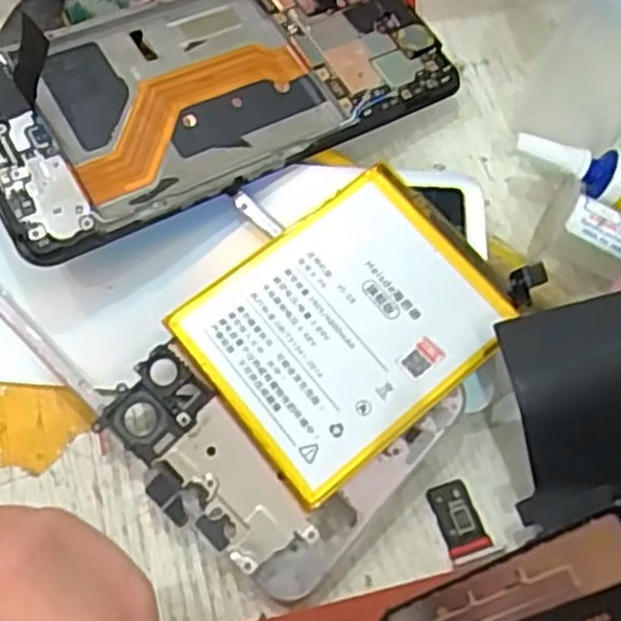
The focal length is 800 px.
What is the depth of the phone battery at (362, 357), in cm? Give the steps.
Edge pixels: (233, 414), (459, 240)
True span ~ 7.6 cm
Span in the image = sqrt((459 - 233)**2 + (414 - 240)**2) = 285 px
Distance = focal length * true span / span in the image = 800 * 7.6 / 285 = 21.3 cm
